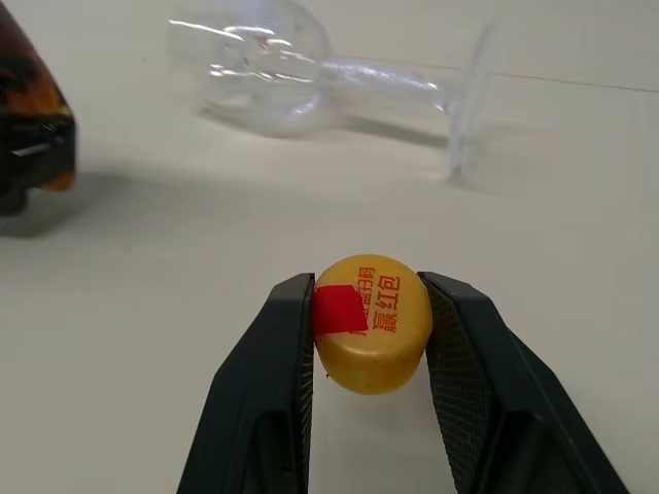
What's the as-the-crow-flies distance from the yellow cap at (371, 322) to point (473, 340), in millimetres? ~21 mm.
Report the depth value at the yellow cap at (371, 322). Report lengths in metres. ~0.083 m.
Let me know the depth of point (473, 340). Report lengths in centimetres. ~6.8 cm.
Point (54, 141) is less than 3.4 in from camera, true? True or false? False.
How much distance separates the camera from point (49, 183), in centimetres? ~18.8 cm.
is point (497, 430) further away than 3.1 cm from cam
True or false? True.
